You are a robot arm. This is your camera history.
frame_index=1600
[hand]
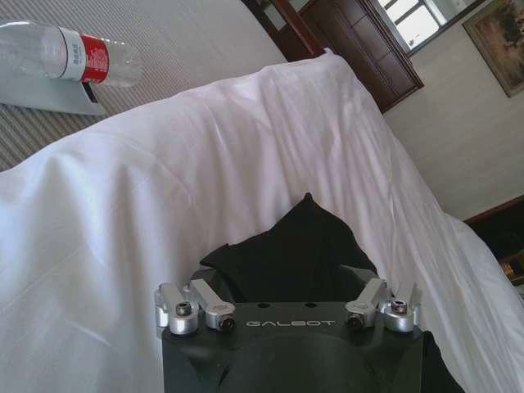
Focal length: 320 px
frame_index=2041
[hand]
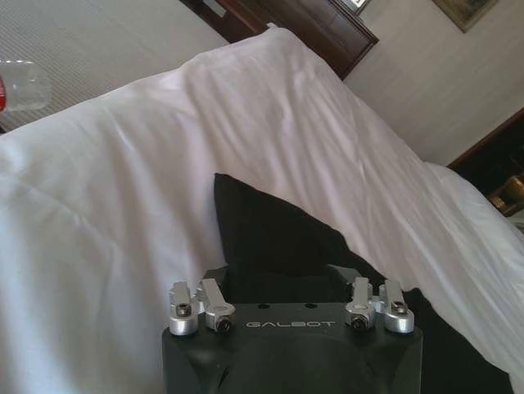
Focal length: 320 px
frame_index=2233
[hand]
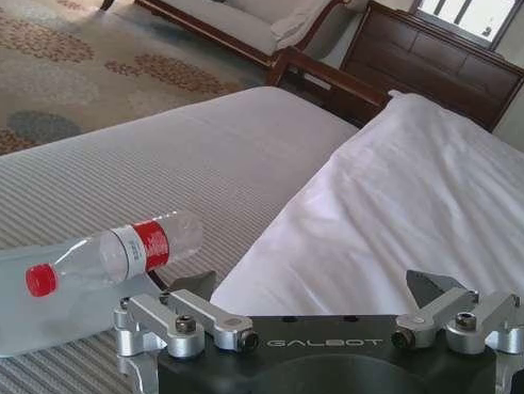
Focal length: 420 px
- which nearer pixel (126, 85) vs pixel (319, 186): pixel (319, 186)
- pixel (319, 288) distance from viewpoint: 35 centimetres
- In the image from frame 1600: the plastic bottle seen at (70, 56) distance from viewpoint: 40 centimetres
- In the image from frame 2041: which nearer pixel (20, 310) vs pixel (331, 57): pixel (20, 310)
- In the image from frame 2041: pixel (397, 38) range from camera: 303 centimetres
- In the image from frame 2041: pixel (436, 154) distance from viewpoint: 351 centimetres
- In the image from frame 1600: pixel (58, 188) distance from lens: 18 centimetres
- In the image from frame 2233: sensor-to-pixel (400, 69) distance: 286 centimetres
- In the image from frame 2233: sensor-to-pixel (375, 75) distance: 293 centimetres
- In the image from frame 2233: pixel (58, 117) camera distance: 169 centimetres
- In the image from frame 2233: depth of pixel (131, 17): 339 centimetres
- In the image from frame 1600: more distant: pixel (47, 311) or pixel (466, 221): pixel (466, 221)
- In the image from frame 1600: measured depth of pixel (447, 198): 349 centimetres
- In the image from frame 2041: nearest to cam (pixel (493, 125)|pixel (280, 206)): pixel (280, 206)
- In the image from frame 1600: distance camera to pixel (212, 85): 47 centimetres
